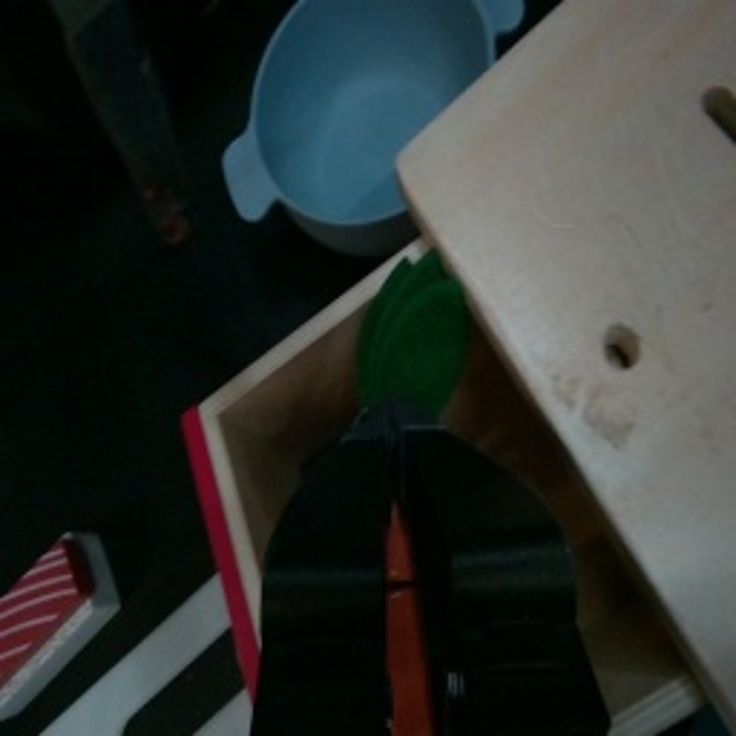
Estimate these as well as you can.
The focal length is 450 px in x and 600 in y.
Input: closer to camera: pixel (x=461, y=208) or pixel (x=145, y=357)?
Output: Pixel (x=461, y=208)
Input: What is the Euclidean distance between pixel (x=691, y=50) and pixel (x=363, y=478)? No need to be exact. Spell it out.
Output: Thirteen centimetres
Input: Guess how far the blue bowl at pixel (x=346, y=116) is from the lens. No need to be exact. Spell it out.
Output: Twenty-six centimetres
